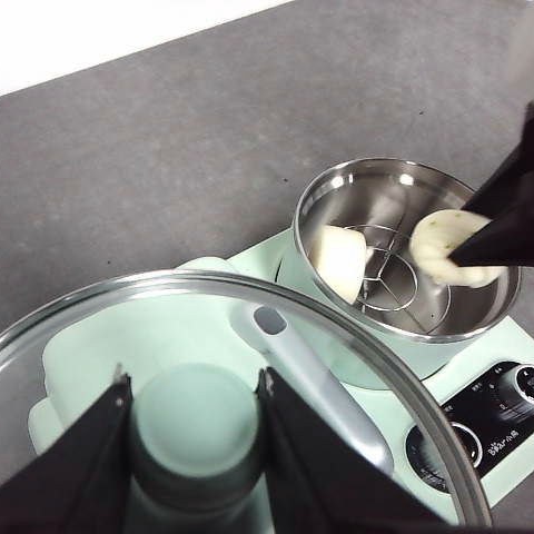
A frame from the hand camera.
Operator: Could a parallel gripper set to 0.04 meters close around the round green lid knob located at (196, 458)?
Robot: yep
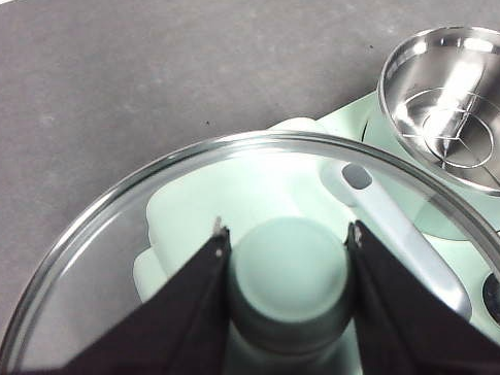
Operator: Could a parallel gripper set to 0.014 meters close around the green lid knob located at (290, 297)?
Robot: nope
